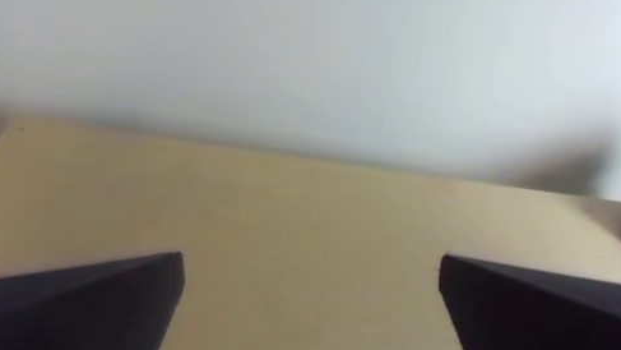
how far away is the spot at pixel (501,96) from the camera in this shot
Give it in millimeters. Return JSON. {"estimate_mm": 688}
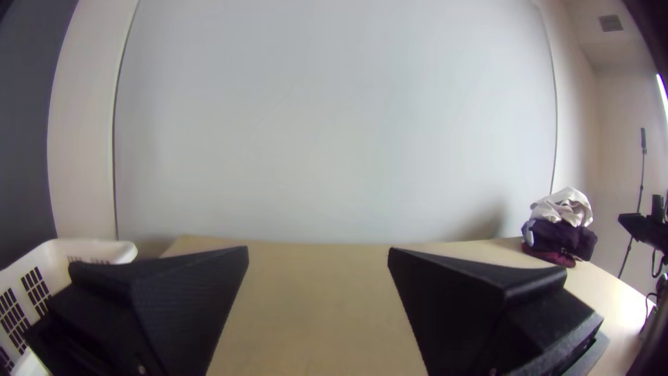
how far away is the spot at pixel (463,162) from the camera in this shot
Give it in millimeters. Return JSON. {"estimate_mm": 683}
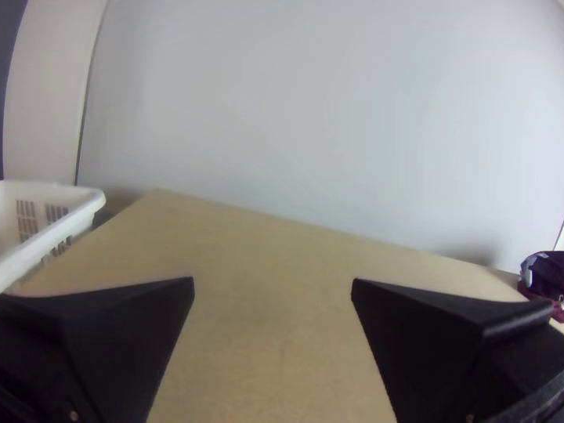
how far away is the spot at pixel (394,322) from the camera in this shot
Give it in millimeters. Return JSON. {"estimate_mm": 74}
